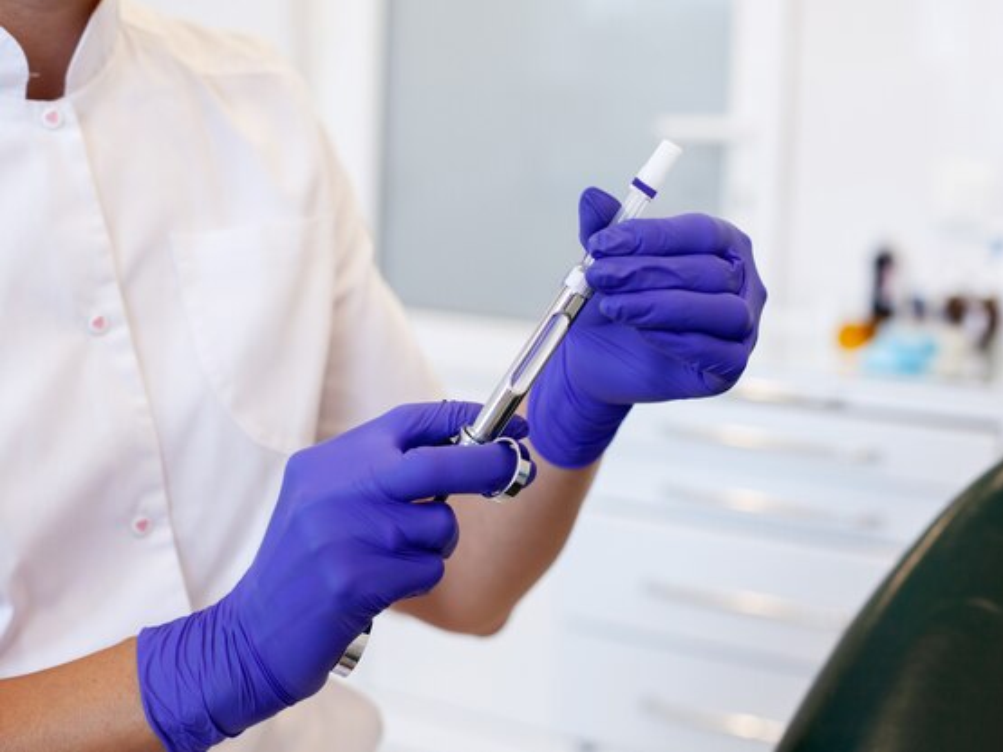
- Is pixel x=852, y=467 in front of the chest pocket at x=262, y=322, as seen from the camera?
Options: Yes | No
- No
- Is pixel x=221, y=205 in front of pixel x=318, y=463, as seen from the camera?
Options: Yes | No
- No
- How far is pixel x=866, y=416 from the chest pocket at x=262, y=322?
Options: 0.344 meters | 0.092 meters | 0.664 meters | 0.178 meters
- 0.664 meters
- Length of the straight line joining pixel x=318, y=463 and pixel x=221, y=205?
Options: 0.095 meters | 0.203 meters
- 0.203 meters
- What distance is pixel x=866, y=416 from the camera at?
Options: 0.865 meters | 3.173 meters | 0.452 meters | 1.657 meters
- 1.657 meters
